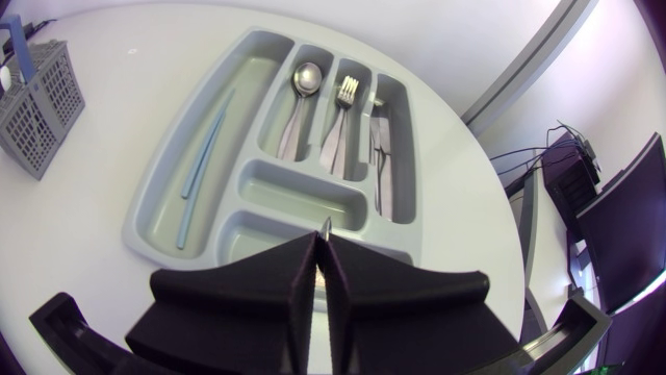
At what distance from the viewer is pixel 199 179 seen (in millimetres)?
225

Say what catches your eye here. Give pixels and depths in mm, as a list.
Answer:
- pale blue stick [208,151]: 243 mm
- fork [349,92]: 369 mm
- spoon [304,77]: 342 mm

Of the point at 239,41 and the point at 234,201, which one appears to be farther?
the point at 239,41

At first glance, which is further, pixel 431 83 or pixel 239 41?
pixel 431 83

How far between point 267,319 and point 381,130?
13.90 inches

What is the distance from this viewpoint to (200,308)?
0.120ft

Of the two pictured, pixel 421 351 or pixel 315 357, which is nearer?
pixel 421 351

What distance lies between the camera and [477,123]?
504mm

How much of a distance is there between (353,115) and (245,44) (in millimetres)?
202

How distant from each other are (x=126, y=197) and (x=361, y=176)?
26.1cm

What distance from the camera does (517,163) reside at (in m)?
0.791

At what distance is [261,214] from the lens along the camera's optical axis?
195 millimetres

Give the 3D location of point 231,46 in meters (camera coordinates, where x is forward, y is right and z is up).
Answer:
(0.278, -0.128, 0.180)

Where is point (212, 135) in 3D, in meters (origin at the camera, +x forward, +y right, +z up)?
(0.254, -0.130, 0.046)

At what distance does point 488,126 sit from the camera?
1.590 feet

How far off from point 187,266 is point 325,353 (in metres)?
0.150

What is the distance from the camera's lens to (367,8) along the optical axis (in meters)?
0.495

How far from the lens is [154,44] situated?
0.313 metres
